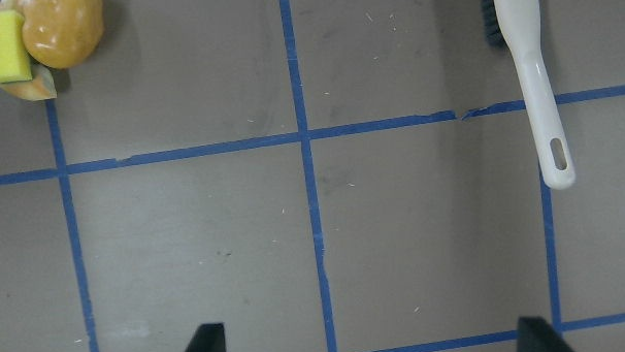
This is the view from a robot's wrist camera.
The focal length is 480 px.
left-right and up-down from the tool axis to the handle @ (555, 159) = right 0.18 m / up 0.03 m
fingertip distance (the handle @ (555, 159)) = 0.31 m
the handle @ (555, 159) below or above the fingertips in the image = above
